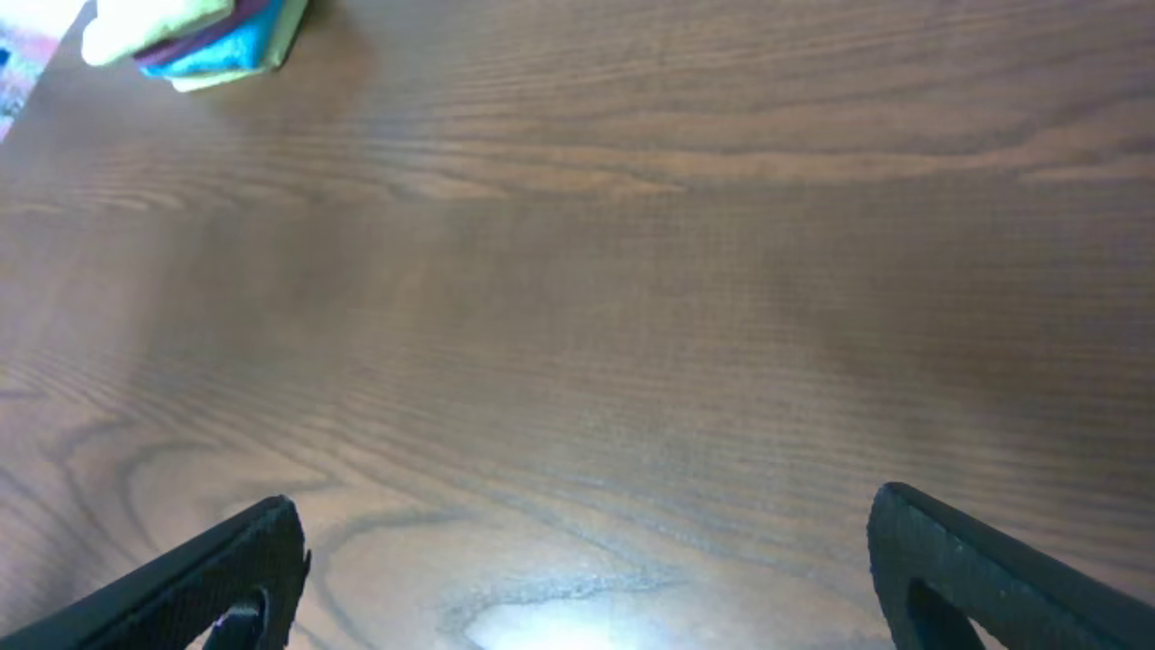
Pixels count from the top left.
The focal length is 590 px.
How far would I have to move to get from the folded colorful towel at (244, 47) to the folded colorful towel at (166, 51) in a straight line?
The 3D distance between the folded colorful towel at (244, 47) and the folded colorful towel at (166, 51) comes to 8.5 cm.
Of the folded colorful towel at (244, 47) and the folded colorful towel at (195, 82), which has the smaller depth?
Of the folded colorful towel at (244, 47) and the folded colorful towel at (195, 82), the shallower in depth is the folded colorful towel at (244, 47).
